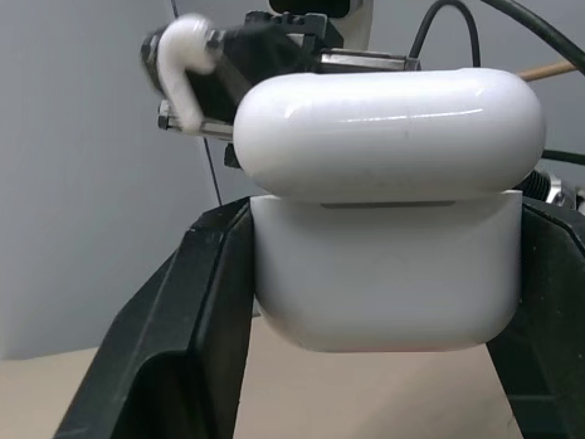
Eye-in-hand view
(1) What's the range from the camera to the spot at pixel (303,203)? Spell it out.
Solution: nine centimetres
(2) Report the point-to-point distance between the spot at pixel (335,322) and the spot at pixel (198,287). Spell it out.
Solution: three centimetres
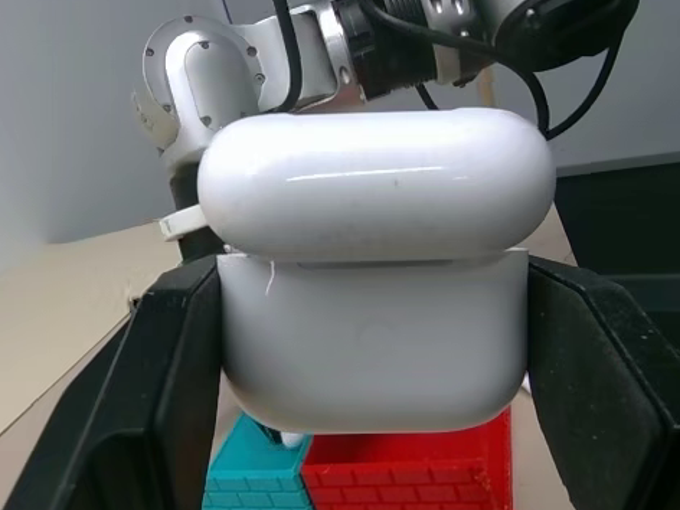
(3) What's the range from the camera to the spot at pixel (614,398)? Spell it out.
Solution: seven centimetres
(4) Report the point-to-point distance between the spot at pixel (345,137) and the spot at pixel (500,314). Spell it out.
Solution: four centimetres
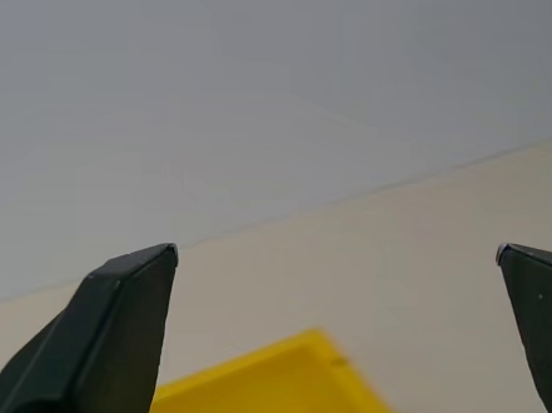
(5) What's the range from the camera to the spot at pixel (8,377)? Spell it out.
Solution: six centimetres
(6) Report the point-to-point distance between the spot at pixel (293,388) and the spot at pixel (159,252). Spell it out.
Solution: eighteen centimetres
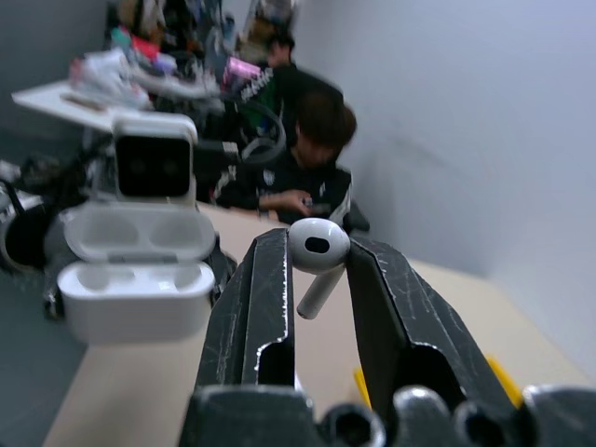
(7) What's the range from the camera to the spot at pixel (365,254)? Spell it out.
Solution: eight centimetres
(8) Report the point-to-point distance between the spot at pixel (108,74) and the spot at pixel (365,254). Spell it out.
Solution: one hundred thirty-six centimetres
